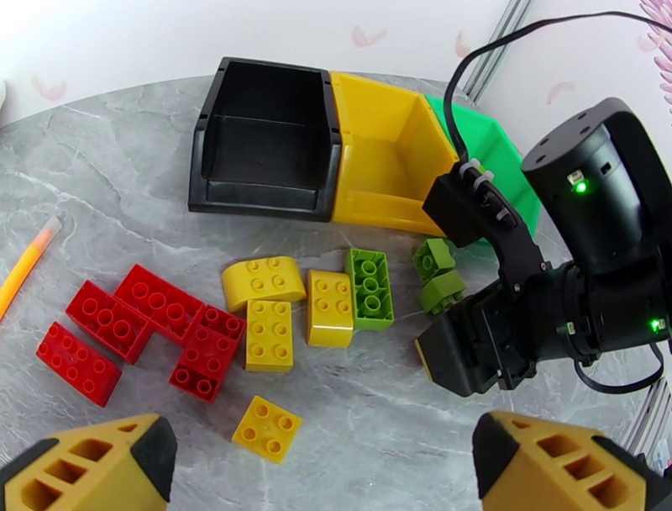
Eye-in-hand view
If the camera focused exactly on the lone yellow lego at pixel (266, 429), would the long green lego at pixel (370, 288) be blurred because it lies in front of the focus or behind the focus?
Answer:
behind the focus
Suppose the lone yellow lego at pixel (266, 429) was accidentally set down in the long green lego at pixel (370, 288)'s spot. To return it, should it go right or left in this view?
Answer:
left
If the image were mirrored left-to-right, which side would the lone yellow lego at pixel (266, 429) be on relative to the long green lego at pixel (370, 288), right or left?
Answer:
right
